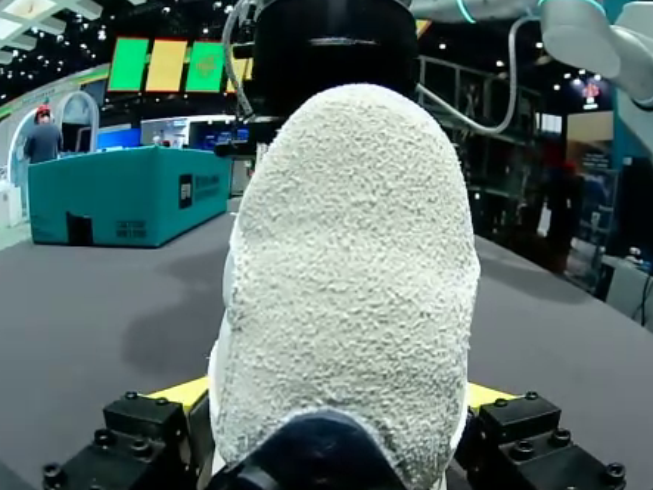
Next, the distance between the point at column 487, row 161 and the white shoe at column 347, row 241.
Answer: 280.5 centimetres
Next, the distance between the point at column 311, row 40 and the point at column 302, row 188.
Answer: 6.4 centimetres
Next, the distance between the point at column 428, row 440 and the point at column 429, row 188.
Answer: 5.8 centimetres
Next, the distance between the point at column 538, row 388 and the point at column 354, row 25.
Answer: 21.4 centimetres
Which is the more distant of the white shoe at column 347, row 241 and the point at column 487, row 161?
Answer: The point at column 487, row 161
